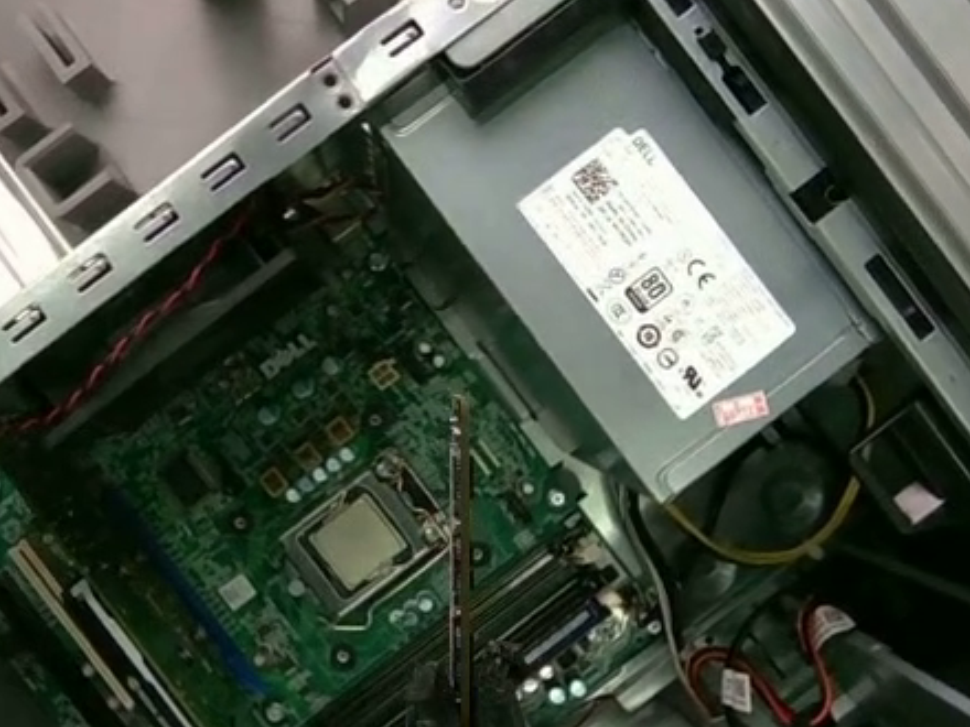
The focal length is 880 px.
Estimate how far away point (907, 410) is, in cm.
24.9
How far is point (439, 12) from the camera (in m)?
0.233
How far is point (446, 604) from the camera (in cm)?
38.7
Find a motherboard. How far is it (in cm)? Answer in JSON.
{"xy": [203, 569], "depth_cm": 38.6}
